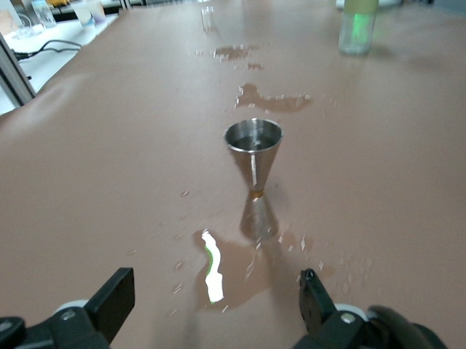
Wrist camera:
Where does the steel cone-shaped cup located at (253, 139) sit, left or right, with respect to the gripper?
Right
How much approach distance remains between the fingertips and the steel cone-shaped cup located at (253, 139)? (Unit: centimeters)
9.7 cm
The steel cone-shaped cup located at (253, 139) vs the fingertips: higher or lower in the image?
Higher
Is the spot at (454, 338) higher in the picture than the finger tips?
No
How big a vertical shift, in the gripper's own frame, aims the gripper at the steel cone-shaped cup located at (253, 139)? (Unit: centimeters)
Up by 8.8 cm
